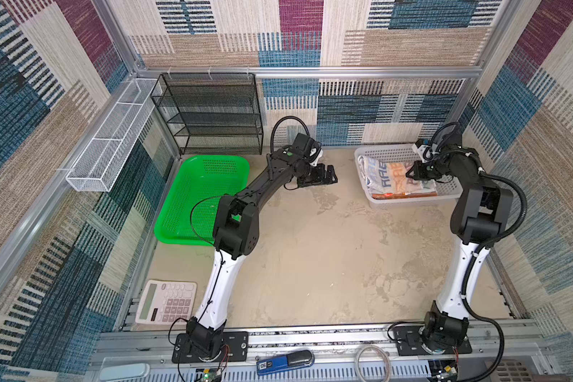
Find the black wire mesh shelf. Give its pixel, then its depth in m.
(232, 123), 1.156 m
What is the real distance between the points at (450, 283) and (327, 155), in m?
0.70
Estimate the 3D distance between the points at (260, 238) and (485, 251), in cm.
65.3
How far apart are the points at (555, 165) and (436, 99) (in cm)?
48.7
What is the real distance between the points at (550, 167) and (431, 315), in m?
0.49
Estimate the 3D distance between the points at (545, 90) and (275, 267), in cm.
91.0
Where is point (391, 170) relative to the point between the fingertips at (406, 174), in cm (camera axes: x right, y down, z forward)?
-5.7, -1.7, 1.1
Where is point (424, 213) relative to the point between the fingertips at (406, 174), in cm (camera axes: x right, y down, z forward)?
5.7, 14.5, -2.1
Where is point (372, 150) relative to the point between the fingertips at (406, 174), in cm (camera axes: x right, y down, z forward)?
-12.1, -9.8, 4.4
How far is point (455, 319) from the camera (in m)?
0.65
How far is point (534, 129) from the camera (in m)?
0.76
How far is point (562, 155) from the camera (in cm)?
67.9
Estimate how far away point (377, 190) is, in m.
0.99
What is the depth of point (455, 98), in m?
1.08
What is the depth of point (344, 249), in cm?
93.2
